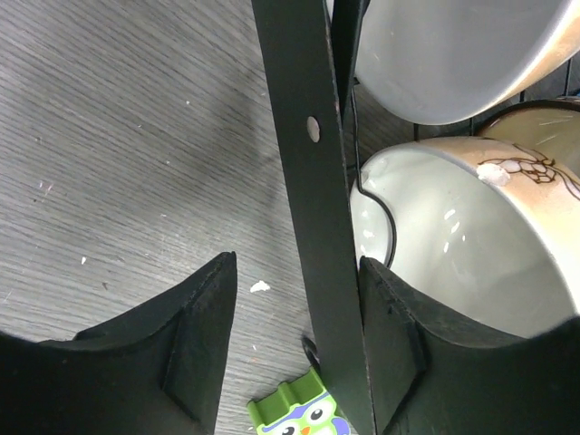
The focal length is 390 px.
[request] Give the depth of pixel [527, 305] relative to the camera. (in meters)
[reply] The depth is 0.156 m.
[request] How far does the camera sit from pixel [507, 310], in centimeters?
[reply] Close to 16.5 cm.
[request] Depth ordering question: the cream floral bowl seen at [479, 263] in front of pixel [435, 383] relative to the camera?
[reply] no
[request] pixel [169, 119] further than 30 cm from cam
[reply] no
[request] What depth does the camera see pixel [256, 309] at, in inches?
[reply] 8.2 in or so.
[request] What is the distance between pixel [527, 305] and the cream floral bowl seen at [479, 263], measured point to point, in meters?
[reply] Looks like 0.027 m.
